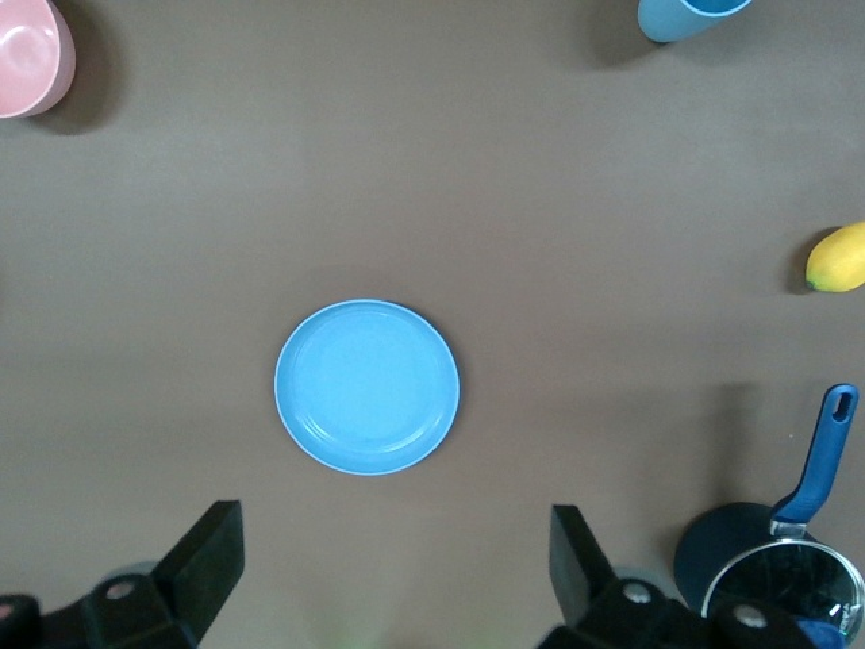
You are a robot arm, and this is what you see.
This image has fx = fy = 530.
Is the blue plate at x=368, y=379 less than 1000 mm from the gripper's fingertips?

yes

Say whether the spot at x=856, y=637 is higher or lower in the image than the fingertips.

lower

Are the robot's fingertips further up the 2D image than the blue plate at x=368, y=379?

no

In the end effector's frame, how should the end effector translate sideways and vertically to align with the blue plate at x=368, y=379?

left: 60 mm, down: 46 mm

